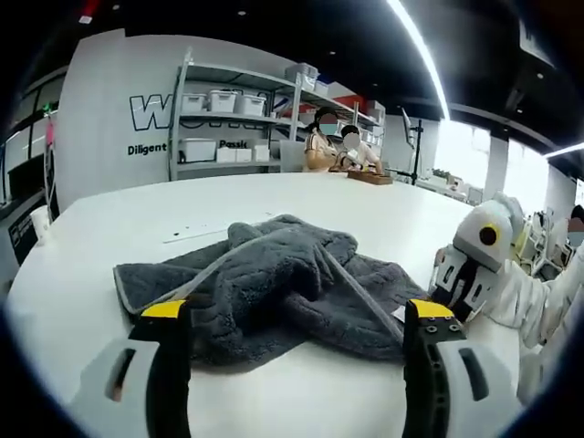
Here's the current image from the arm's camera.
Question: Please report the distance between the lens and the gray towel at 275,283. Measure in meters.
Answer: 0.166 meters

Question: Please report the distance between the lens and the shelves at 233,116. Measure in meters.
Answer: 1.815 meters

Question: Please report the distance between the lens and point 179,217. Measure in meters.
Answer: 0.395 meters

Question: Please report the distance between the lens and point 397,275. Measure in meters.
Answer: 0.247 meters

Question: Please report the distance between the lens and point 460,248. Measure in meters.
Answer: 0.168 meters

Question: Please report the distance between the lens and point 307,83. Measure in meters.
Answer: 2.380 meters

